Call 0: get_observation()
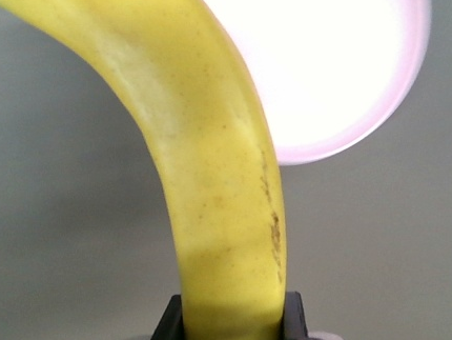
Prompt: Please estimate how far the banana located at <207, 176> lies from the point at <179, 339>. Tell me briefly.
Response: My estimate is 63 mm.

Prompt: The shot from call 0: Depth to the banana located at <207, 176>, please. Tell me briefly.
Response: About 111 mm.

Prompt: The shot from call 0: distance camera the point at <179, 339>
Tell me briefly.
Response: About 139 mm.

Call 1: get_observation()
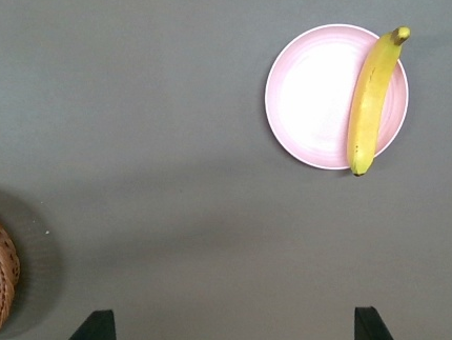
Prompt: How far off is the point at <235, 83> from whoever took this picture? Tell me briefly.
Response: About 575 mm from the camera.

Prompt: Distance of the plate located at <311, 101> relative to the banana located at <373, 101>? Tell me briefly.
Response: approx 87 mm

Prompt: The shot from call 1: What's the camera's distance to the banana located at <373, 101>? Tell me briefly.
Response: Close to 515 mm.

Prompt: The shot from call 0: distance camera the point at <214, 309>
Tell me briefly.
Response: Maybe 126 mm.

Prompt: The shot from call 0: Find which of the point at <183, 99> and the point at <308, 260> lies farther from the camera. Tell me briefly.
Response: the point at <308, 260>

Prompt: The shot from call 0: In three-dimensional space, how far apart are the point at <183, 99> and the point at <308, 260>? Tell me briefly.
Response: Approximately 320 mm.

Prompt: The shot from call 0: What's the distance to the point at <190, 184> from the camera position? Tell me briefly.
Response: The point at <190, 184> sits about 113 mm away.

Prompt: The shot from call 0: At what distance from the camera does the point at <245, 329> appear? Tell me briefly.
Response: Close to 127 mm.

